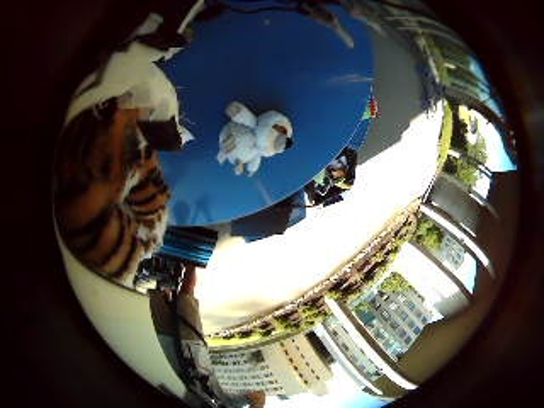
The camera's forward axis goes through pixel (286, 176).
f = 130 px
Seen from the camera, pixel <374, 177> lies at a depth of 215.8 centimetres.
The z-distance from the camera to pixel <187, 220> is 27.6 centimetres.
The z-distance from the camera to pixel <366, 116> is 59.9 centimetres.
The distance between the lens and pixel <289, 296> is 285.7 centimetres.
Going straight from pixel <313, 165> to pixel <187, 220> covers 37.2 centimetres.
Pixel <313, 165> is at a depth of 36.0 centimetres.
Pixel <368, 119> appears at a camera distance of 76.3 centimetres.
